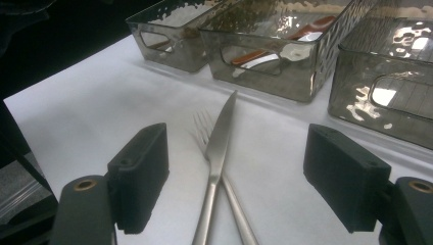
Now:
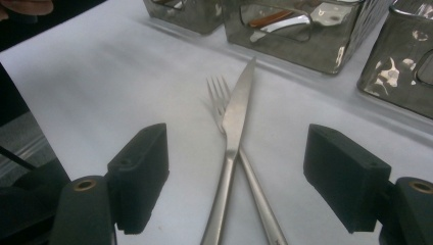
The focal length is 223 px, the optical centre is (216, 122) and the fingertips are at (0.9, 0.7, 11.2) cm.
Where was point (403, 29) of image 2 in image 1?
[352, 61]
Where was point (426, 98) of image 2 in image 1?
[386, 119]
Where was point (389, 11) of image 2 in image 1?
[339, 48]
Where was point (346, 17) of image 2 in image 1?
[308, 54]
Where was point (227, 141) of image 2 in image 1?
[211, 167]
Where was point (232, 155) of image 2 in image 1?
[215, 180]
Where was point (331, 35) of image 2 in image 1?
[298, 68]
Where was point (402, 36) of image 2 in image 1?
[353, 67]
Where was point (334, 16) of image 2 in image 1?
[298, 53]
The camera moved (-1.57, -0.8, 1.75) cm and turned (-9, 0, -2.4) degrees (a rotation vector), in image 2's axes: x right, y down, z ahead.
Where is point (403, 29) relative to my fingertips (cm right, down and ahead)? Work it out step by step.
In image 1: (352, 61)
Lens distortion: small
With the camera's turn undone = (352, 61) rotated by (9, 0, 2.4) degrees = (363, 28)
Disparity in x = 363 − 403 = -40 px
Pixels from centre = 363 − 216 = 147 px
Depth = (focal length × move right − pixels from centre × move ahead) / disparity = (223 × (-1.57) − 147 × 1.75) / (-40) = (-350.11 − 257.25) / (-40) = -607.36 / (-40) = 15.2 cm
Right of the camera ≈ 12.9 cm
Down from the camera ≈ -6.4 cm
From the fingertips = (right, down, depth) − fingertips = (12.9, -6.4, 15.2) − (0.9, 0.7, 11.2) = (12.0, -7.1, 4.0) cm
If I closed now, would that point be between the fingertips? no
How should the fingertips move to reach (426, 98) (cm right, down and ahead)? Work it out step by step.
In image 1: (386, 119)
Lens distortion: small
With the camera's turn undone = (386, 119) rotated by (9, 0, 2.4) degrees = (389, 91)
Disparity in x = 389 − 426 = -37 px
Pixels from centre = 389 − 216 = 173 px
Depth = (focal length × move right − pixels from centre × move ahead) / disparity = (223 × (-1.57) − 173 × 1.75) / (-37) = (-350.11 − 302.75) / (-37) = -652.86 / (-37) = 17.6 cm
Right of the camera ≈ 16.8 cm
Down from the camera ≈ -1.9 cm
From the fingertips = (right, down, depth) − fingertips = (16.8, -1.9, 17.6) − (0.9, 0.7, 11.2) = (15.9, -2.6, 6.4) cm
If I closed now, would that point be between the fingertips? no
